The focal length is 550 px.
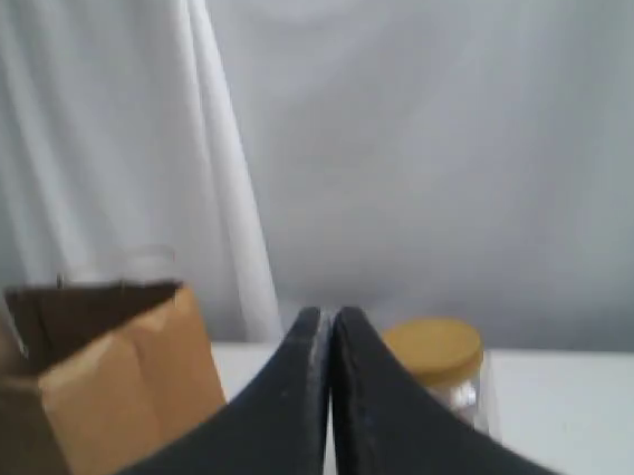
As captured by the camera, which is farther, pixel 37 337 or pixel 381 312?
pixel 381 312

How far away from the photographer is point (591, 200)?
659mm

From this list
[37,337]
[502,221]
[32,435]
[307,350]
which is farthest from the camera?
[502,221]

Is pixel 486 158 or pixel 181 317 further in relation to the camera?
pixel 486 158

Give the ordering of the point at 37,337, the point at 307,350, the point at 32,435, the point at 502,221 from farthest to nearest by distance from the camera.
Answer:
the point at 502,221 → the point at 37,337 → the point at 32,435 → the point at 307,350

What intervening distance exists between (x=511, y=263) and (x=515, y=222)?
0.06m

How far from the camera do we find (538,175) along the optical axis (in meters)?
0.66

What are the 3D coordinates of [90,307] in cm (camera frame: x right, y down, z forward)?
(-20.0, 6.2, 49.4)

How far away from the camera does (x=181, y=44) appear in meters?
0.68

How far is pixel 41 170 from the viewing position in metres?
0.81

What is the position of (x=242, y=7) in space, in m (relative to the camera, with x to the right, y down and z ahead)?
(-0.091, -0.282, 0.669)

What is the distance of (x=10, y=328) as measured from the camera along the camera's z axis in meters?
0.52

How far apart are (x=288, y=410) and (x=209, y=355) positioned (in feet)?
1.22

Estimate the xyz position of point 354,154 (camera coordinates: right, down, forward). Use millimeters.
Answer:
(48, -108, 707)

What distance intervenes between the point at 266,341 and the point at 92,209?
0.33 metres

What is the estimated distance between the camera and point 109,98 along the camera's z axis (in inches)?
29.34

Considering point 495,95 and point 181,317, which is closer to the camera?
point 181,317

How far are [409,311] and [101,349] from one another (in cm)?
50.9

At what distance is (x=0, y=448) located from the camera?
1.223 feet

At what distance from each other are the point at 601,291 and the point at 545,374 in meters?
0.14

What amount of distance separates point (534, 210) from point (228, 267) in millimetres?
422

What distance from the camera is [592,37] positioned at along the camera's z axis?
588 millimetres

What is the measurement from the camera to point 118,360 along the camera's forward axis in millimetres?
357
